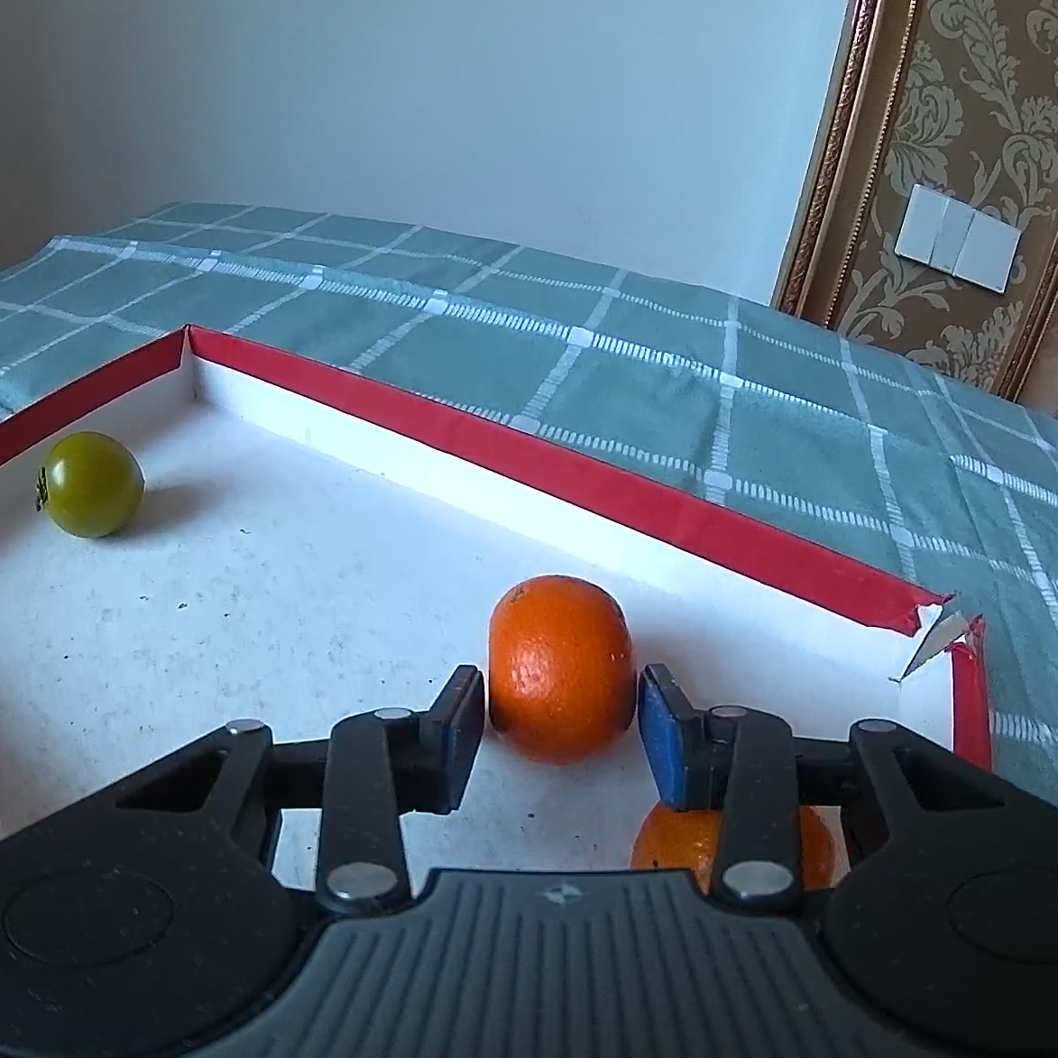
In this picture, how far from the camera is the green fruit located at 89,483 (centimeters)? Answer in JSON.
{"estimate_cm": 17}

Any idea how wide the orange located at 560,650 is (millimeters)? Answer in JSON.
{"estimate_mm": 29}

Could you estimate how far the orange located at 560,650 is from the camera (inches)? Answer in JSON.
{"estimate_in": 5}

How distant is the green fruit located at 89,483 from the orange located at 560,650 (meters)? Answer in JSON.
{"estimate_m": 0.16}

